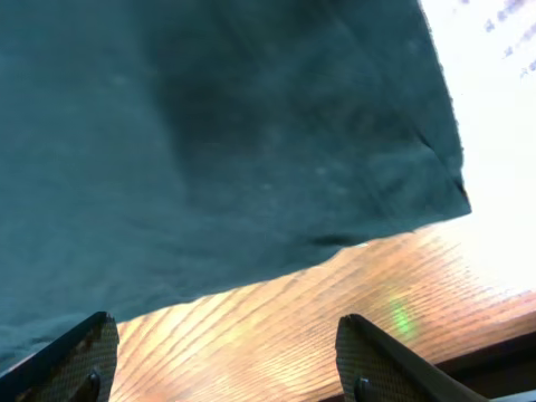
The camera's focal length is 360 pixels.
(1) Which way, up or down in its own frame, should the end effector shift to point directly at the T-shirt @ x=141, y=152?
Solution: up
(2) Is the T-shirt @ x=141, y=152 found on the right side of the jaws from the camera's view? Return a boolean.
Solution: false
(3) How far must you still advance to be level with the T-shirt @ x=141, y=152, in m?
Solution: about 0.059 m
